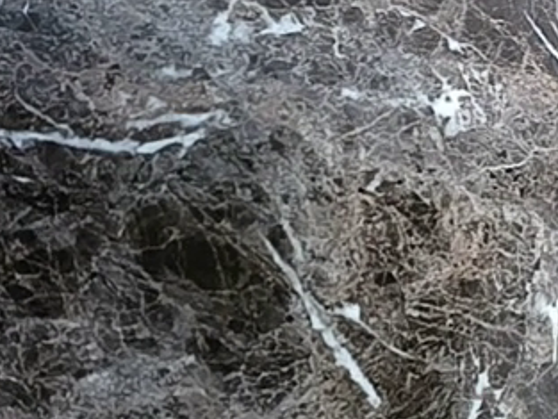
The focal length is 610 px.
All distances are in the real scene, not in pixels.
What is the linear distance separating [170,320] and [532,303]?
18.0 centimetres

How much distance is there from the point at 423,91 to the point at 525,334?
0.128 metres

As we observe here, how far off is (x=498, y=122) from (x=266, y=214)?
0.457ft

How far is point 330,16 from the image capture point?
0.885ft

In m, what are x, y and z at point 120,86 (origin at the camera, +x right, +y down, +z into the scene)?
(-0.061, -0.047, 0.226)

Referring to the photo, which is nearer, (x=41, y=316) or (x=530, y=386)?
(x=41, y=316)

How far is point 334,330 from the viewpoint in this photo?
24.3 cm

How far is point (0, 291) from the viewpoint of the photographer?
19.6 cm

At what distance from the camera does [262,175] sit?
24.2cm

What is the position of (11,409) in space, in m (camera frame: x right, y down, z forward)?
(-0.090, 0.071, 0.191)

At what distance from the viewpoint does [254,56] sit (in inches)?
9.86

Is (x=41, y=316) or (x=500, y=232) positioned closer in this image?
(x=41, y=316)

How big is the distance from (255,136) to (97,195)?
68mm

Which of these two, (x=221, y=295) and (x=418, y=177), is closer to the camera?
(x=221, y=295)

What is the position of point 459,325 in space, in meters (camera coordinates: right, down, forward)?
(0.082, 0.053, 0.268)

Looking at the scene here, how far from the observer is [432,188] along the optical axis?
274 millimetres

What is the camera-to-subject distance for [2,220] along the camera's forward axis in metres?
0.200

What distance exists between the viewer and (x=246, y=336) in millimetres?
229

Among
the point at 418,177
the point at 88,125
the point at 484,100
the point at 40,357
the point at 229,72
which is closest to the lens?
the point at 40,357

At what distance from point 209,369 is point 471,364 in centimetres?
12.4

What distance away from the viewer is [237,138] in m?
0.241

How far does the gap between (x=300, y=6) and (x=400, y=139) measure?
75 millimetres

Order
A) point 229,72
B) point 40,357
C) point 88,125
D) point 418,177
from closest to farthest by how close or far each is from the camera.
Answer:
point 40,357
point 88,125
point 229,72
point 418,177
